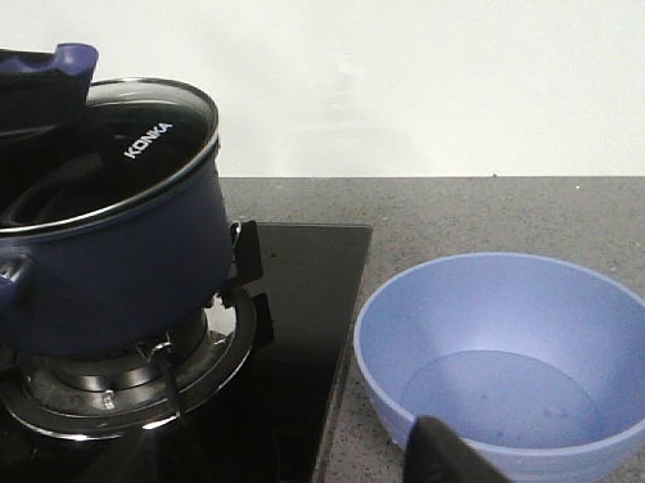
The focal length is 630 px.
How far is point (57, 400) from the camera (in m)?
0.398
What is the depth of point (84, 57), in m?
0.344
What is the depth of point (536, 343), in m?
0.367
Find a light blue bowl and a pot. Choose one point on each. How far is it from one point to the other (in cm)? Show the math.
Light blue bowl: at (545, 362), depth ≈ 36.5 cm
Pot: at (85, 243), depth ≈ 30.5 cm
Offset across the image ≈ 25.5 cm
Depth offset = 36.5 - 30.5 = 6.0 cm
Total distance = sqrt(offset across the image^2 + depth offset^2) = sqrt(25.5^2 + 6.0^2) = 26.2 cm
